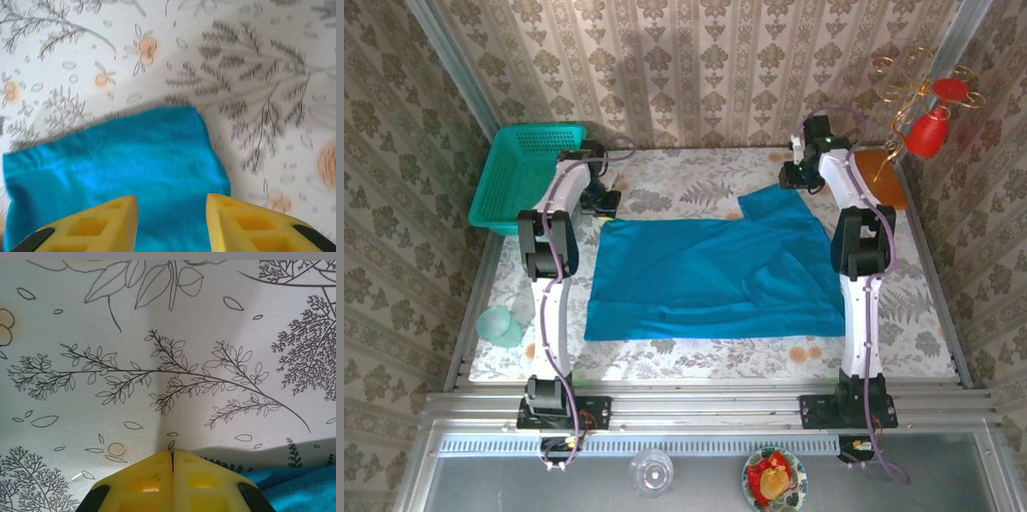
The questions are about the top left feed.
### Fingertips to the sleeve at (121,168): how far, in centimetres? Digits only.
5.9

